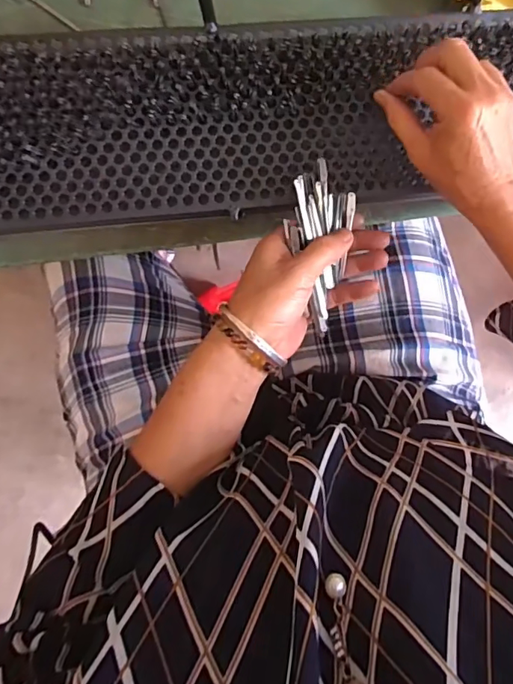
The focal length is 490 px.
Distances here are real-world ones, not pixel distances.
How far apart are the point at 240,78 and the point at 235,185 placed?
0.266 feet

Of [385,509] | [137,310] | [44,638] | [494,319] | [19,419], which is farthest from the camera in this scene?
[19,419]

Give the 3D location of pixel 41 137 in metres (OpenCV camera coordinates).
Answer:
(-0.156, -0.154, 0.358)

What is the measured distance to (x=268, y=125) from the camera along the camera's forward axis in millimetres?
354

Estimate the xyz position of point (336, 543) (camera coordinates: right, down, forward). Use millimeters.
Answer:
(45, 101, 281)

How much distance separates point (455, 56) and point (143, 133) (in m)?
0.23

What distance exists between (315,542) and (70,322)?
0.37 meters

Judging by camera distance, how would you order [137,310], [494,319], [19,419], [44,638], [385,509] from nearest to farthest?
1. [385,509]
2. [44,638]
3. [494,319]
4. [137,310]
5. [19,419]

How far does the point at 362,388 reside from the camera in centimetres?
43.0

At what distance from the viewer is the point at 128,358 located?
20.10 inches

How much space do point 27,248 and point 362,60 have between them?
1.078 feet

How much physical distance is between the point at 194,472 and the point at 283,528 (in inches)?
3.15

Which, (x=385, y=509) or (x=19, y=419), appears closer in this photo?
(x=385, y=509)

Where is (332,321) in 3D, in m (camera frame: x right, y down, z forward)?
(0.078, -0.025, 0.481)

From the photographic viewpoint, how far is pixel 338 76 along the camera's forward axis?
0.34m

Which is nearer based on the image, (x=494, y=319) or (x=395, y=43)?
(x=395, y=43)

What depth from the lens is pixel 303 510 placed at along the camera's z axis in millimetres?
278

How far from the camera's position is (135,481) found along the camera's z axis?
0.35 meters

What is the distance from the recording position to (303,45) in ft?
1.08

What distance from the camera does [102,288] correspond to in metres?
0.53

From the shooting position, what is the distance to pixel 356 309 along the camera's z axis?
48.1 cm

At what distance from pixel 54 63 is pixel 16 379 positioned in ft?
3.14
